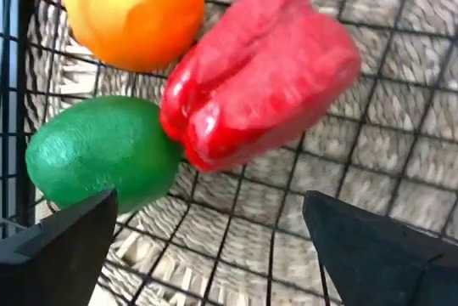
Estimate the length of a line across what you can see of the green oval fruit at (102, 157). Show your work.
Actual span ~ 6.4 cm
Opposite edges: (72, 106), (135, 211)
Span in the image = sqrt((135 - 72)**2 + (211 - 106)**2) = 122 px
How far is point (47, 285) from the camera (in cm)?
6.2
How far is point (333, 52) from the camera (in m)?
0.101
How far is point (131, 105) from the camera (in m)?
0.144
